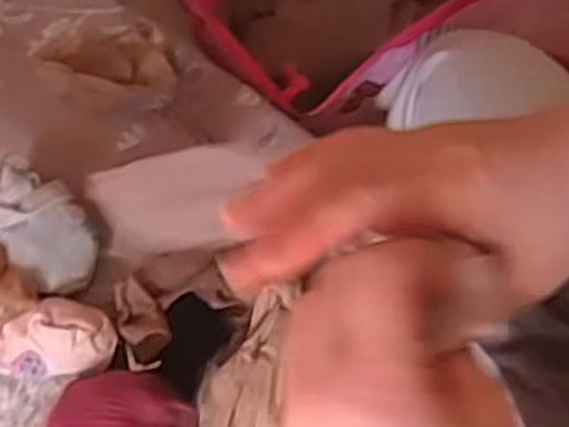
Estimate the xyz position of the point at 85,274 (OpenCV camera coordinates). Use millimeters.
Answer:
(-125, 38, 533)

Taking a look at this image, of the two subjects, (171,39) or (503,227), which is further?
(171,39)

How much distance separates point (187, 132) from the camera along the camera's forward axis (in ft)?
2.00

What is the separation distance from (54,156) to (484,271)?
0.38 m

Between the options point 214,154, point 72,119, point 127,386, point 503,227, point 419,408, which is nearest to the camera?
point 419,408

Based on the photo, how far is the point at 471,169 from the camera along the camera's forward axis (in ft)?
1.02

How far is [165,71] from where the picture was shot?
2.019 ft

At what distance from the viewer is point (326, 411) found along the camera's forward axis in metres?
0.26

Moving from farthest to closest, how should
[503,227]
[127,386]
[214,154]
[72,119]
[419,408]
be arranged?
1. [72,119]
2. [127,386]
3. [214,154]
4. [503,227]
5. [419,408]

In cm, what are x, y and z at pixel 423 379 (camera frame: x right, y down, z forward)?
(4.1, 4.9, 25.9)

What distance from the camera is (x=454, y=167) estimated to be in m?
0.31

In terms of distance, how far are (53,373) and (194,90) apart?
0.23 meters

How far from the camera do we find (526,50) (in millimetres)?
570

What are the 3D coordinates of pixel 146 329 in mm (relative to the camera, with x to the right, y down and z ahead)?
(-85, 71, 526)

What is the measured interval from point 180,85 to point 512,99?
9.00 inches

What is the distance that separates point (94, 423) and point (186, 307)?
0.10 metres

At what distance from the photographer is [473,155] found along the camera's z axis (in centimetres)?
31.7

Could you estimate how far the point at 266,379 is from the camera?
1.626 feet

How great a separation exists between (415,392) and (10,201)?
0.35 meters

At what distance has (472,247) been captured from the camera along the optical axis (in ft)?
1.04

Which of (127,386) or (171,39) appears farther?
(171,39)

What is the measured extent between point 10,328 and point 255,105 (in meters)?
0.23

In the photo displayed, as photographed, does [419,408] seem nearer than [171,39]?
Yes
